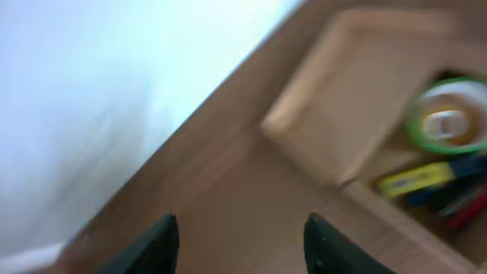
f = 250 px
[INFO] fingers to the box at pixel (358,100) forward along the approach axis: 24.0cm
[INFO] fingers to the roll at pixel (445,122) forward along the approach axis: 22.9cm
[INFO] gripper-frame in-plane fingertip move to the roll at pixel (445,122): Right: 26.7cm, down: 5.3cm
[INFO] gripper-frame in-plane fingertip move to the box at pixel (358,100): Right: 15.0cm, down: 2.6cm
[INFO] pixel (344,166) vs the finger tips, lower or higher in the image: Higher
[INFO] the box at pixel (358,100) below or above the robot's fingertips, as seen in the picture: Above
